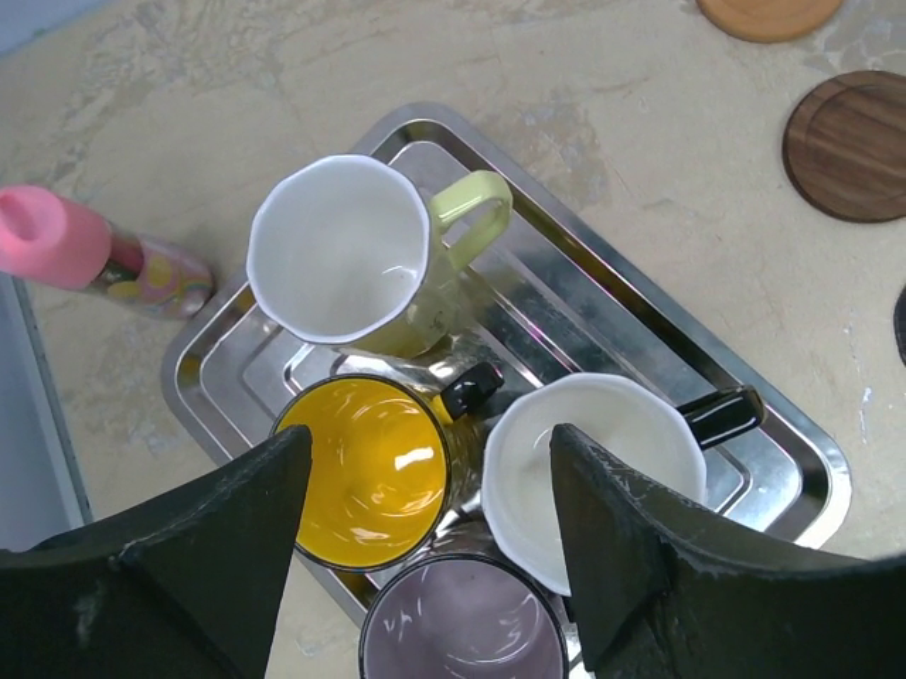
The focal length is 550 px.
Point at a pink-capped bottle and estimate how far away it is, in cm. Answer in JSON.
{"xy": [58, 244], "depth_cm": 24.3}
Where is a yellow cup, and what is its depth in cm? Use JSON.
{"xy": [394, 449], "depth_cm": 32.4}
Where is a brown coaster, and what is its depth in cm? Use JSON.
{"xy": [844, 140], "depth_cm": 31.1}
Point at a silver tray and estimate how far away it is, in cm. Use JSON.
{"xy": [561, 307], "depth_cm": 32.8}
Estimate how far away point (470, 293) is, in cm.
33.7
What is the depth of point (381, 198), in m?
0.255
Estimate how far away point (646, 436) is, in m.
0.210
